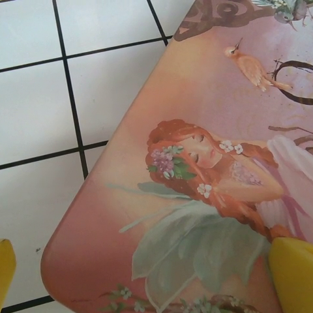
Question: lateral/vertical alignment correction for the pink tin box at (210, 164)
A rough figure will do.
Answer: That's 29 mm to the right and 22 mm up.

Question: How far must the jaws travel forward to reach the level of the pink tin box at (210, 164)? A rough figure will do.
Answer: 26 mm more.

